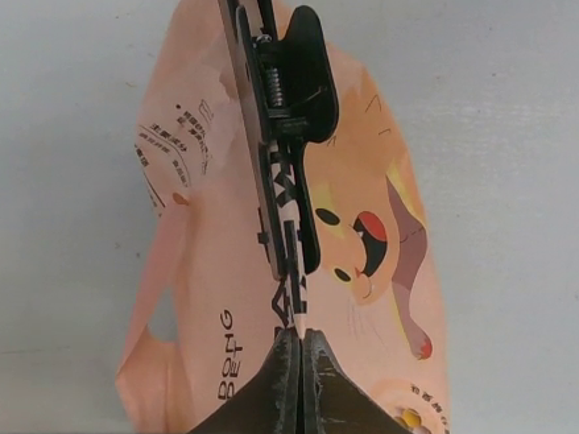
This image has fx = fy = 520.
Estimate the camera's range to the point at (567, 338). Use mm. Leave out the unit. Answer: 295
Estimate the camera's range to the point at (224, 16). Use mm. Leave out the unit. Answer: 163
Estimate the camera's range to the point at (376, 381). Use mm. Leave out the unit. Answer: 189
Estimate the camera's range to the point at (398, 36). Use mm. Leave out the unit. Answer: 322
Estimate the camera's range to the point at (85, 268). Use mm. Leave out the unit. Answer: 325
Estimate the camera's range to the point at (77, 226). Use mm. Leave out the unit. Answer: 328
